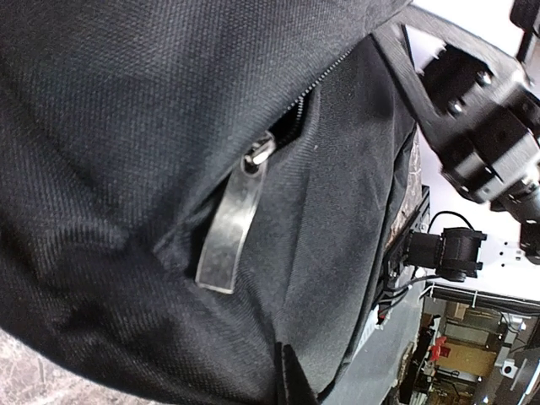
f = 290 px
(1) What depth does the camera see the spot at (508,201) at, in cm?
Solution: 15.0 cm from the camera.
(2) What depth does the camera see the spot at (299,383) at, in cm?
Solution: 6.6 cm from the camera.
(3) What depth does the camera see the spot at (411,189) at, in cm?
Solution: 50.1 cm from the camera.
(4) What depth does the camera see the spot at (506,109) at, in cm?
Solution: 11.2 cm from the camera.
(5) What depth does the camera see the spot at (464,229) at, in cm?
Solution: 38.8 cm from the camera.
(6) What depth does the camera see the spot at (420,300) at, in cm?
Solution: 69.1 cm from the camera.
